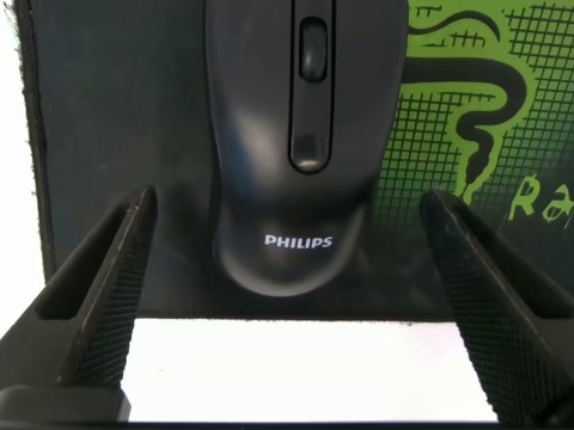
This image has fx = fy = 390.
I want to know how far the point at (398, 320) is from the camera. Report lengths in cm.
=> 17.6 cm
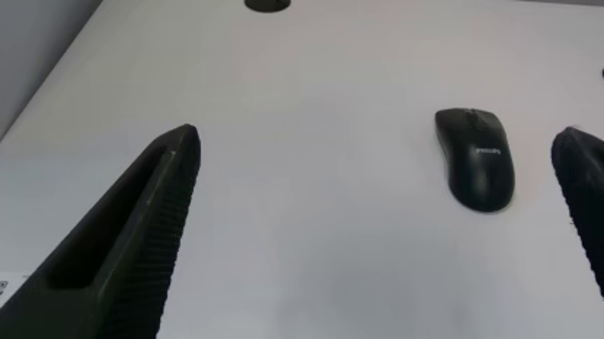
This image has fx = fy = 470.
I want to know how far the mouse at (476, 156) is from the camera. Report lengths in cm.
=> 37.4 cm
